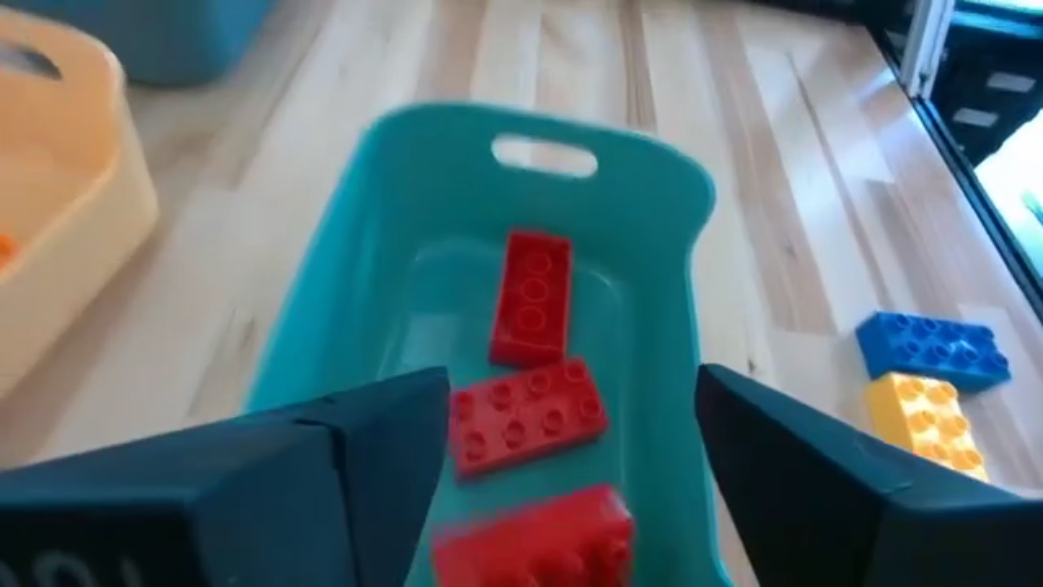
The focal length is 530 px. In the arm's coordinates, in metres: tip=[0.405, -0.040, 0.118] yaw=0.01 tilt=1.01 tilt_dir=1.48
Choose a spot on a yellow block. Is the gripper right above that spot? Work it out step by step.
Yellow block: at (921, 424)
Spot straight below the gripper: (515, 509)
Offset right in the picture ≈ 0.193 m
Offset up in the picture ≈ 0.050 m
Picture right, in the arm's axes = (cos(yaw), sin(yaw)) = (cos(0.01), sin(0.01)) = (1.000, 0.010)
Picture up, in the arm's axes = (-sin(yaw), cos(yaw)) = (-0.010, 1.000)
Move = offset right · picture right + offset up · picture up = 0.193 · (1.000, 0.010) + 0.050 · (-0.010, 1.000) = (0.193, 0.052) m
Goal = tip + move = (0.405, -0.040) + (0.193, 0.052) = (0.598, 0.012) m
Length of the move = √(0.193² + 0.052²) = 0.200 m
Lined up (within 0.02 m)? 0.200 ≥ 0.02, so no
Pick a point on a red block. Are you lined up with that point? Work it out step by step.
Red block: at (530, 413)
Spot straight below the gripper: (515, 509)
Offset right in the picture ≈ 0.007 m
Offset up in the picture ≈ 0.041 m
Picture right, in the arm's axes = (cos(yaw), sin(yaw)) = (cos(0.01), sin(0.01)) = (1.000, 0.010)
Picture up, in the arm's axes = (-sin(yaw), cos(yaw)) = (-0.010, 1.000)
Move = offset right · picture right + offset up · picture up = 0.007 · (1.000, 0.010) + 0.041 · (-0.010, 1.000) = (0.007, 0.041) m
Goal = tip + move = (0.405, -0.040) + (0.007, 0.041) = (0.412, 0.001) m
Length of the move = √(0.007² + 0.041²) = 0.042 m
Lined up (within 0.02 m)? 0.042 ≥ 0.02, so no
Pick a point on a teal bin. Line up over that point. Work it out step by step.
Teal bin: at (388, 308)
Spot straight below the gripper: (515, 509)
Offset right in the picture ≈ -0.057 m
Offset up in the picture ≈ 0.091 m
Picture right, in the arm's axes = (cos(yaw), sin(yaw)) = (cos(0.01), sin(0.01)) = (1.000, 0.010)
Picture up, in the arm's axes = (-sin(yaw), cos(yaw)) = (-0.010, 1.000)
Move = offset right · picture right + offset up · picture up = -0.057 · (1.000, 0.010) + 0.091 · (-0.010, 1.000) = (-0.058, 0.090) m
Goal = tip + move = (0.405, -0.040) + (-0.058, 0.090) = (0.347, 0.050) m
Length of the move = √((-0.058)² + 0.090²) = 0.107 m
Already lined up (within 0.02 m)? 0.107 ≥ 0.02, so no
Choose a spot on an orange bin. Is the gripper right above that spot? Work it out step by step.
Orange bin: at (49, 255)
Spot straight below the gripper: (515, 509)
Offset right in the picture ≈ -0.176 m
Offset up in the picture ≈ 0.077 m
Picture right, in the arm's axes = (cos(yaw), sin(yaw)) = (cos(0.01), sin(0.01)) = (1.000, 0.010)
Picture up, in the arm's axes = (-sin(yaw), cos(yaw)) = (-0.010, 1.000)
Move = offset right · picture right + offset up · picture up = -0.176 · (1.000, 0.010) + 0.077 · (-0.010, 1.000) = (-0.177, 0.075) m
Goal = tip + move = (0.405, -0.040) + (-0.177, 0.075) = (0.228, 0.035) m
Length of the move = √((-0.177)² + 0.075²) = 0.192 m
Lined up (within 0.02 m)? 0.192 ≥ 0.02, so no
